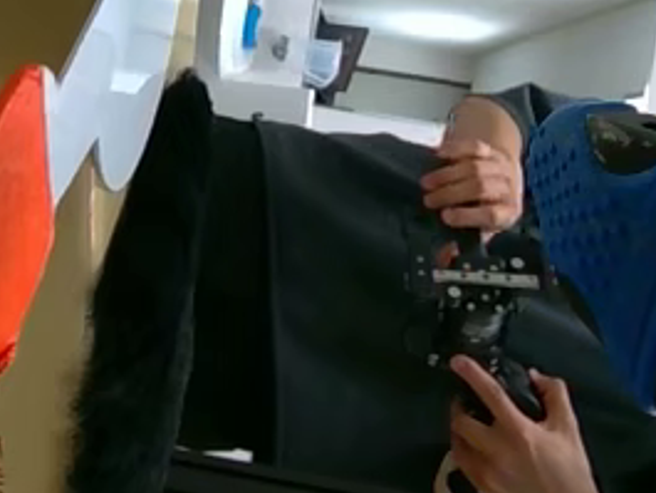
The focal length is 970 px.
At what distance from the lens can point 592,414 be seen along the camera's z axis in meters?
1.05

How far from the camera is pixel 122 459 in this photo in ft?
0.60

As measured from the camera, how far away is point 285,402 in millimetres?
992

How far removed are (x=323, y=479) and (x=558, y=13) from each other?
2371mm

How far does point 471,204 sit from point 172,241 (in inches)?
30.46

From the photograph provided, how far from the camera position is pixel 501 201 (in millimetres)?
922

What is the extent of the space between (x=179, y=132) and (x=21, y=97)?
0.323 feet

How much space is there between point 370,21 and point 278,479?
2.29m

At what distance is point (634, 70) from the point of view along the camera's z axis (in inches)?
110.00

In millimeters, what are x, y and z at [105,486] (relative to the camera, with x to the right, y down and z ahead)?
(-42, 44, 185)

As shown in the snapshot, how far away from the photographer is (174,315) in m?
0.17

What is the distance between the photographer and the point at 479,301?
0.90m

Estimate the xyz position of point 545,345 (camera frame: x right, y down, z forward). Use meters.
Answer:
(0.218, 0.097, 1.030)

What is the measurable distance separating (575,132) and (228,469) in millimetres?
794

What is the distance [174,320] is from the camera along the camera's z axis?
175 millimetres

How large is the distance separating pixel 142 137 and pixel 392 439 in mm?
870

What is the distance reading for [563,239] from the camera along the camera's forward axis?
110mm

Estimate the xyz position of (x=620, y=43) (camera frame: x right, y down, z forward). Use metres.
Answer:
(0.848, -0.595, 2.862)
